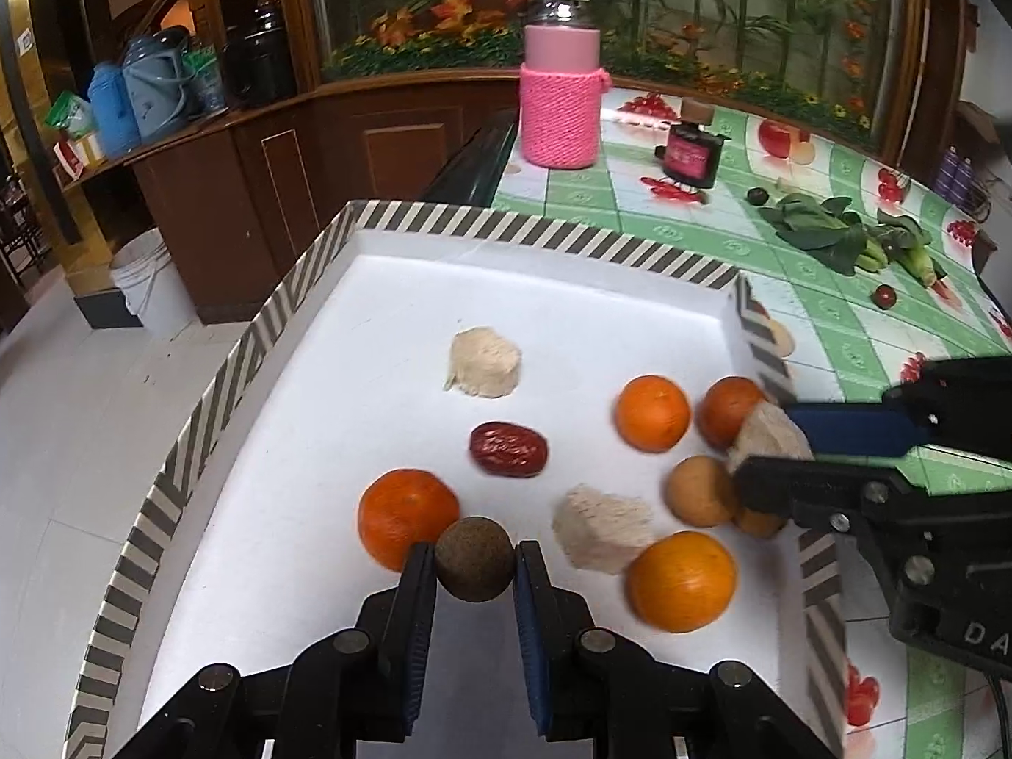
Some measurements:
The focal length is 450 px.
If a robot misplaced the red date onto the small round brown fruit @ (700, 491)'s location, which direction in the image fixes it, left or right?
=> left
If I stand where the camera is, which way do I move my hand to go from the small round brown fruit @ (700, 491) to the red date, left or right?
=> left
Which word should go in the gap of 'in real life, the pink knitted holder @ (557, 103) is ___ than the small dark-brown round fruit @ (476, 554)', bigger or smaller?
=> bigger
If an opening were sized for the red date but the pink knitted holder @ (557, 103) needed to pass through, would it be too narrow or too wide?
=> too narrow
